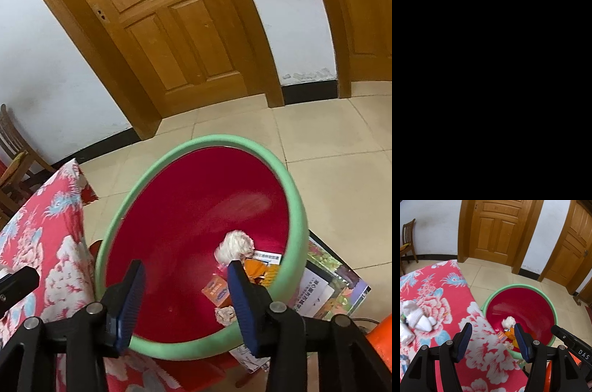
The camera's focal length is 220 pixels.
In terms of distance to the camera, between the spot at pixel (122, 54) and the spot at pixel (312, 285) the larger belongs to the spot at pixel (122, 54).
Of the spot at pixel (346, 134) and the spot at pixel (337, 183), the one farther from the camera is the spot at pixel (346, 134).
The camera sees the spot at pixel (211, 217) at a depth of 37.6 cm.
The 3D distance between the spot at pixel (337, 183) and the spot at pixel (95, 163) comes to 166.4 cm.
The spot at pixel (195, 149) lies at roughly 28.4 cm from the camera.
